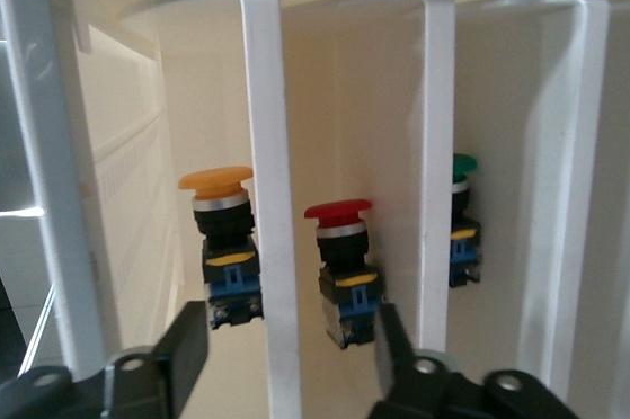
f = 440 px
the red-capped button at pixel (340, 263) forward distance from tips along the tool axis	0.084 m.
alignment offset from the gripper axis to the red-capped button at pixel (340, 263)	0.024 m right / 0.004 m up.
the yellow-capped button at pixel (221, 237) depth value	0.219 m.
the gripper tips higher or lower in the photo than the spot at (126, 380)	Higher.
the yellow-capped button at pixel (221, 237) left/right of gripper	Left.
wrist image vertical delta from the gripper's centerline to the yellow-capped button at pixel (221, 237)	0.025 m up.
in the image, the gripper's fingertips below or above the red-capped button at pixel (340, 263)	Below.
